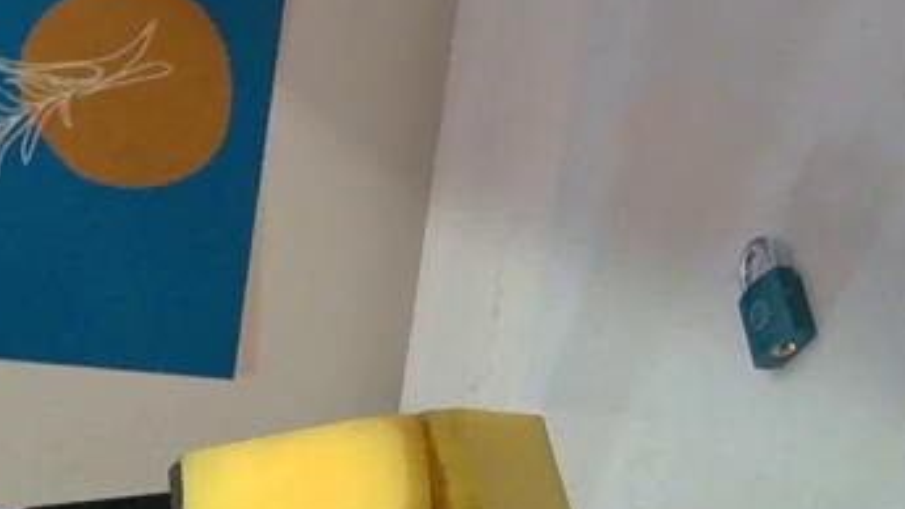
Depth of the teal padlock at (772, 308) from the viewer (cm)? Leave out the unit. 32.4
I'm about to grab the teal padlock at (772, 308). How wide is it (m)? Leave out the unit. 0.024
